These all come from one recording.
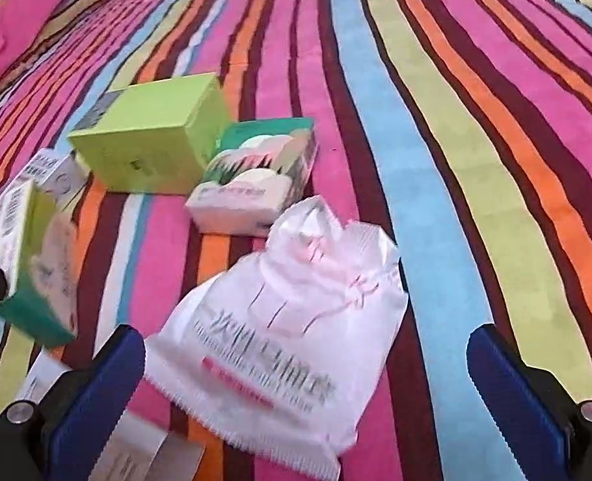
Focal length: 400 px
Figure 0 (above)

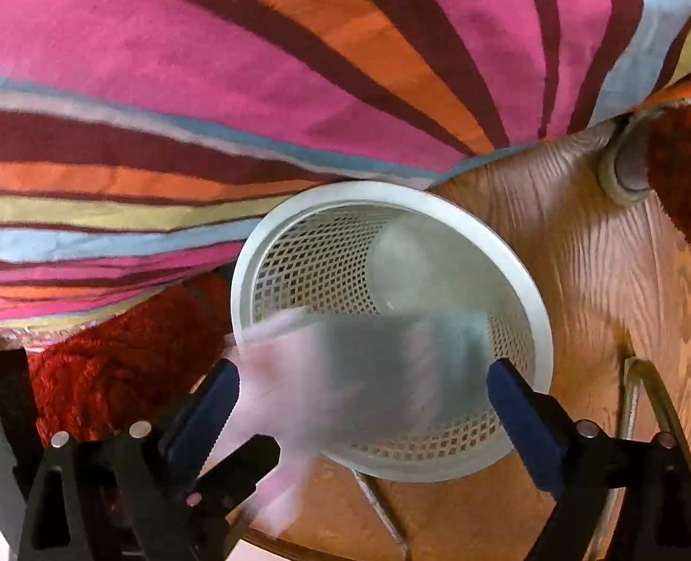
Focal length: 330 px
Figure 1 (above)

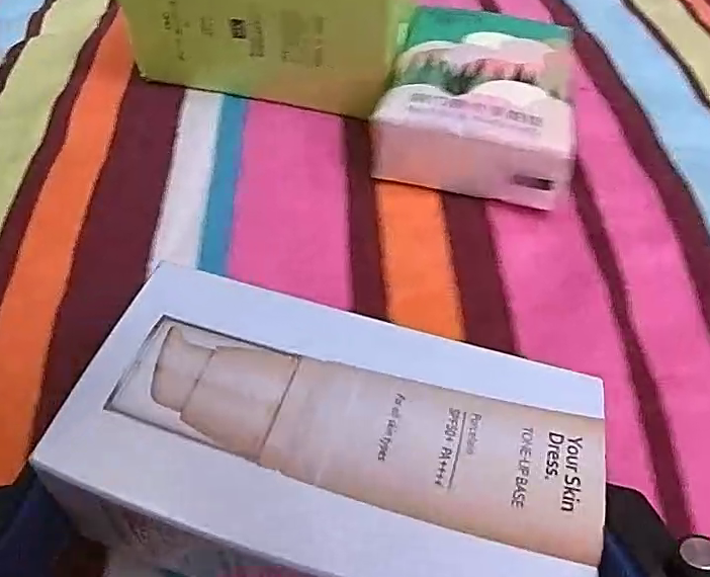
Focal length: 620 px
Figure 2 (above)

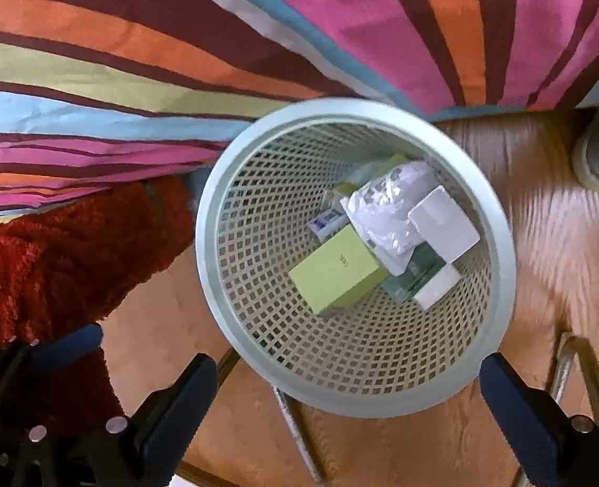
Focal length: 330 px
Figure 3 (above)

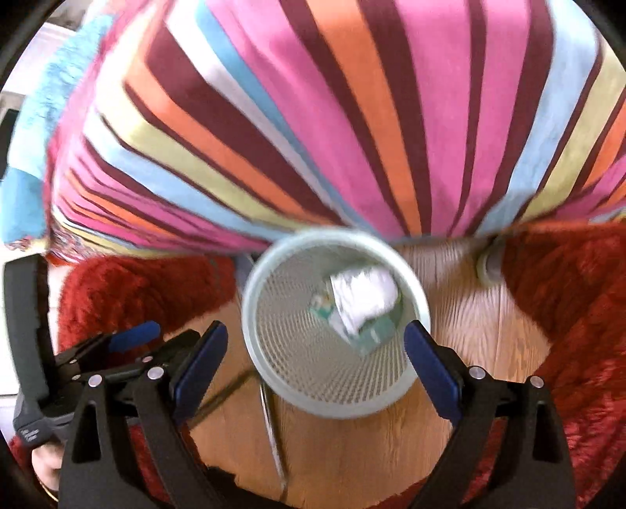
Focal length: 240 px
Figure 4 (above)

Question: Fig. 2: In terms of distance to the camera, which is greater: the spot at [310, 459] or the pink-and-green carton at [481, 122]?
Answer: the pink-and-green carton at [481, 122]

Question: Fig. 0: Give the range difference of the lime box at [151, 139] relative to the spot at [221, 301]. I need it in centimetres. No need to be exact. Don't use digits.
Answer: six centimetres

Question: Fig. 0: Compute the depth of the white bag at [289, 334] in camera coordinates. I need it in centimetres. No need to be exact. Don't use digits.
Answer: thirteen centimetres

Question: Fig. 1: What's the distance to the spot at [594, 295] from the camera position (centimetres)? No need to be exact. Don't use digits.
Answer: thirty-three centimetres

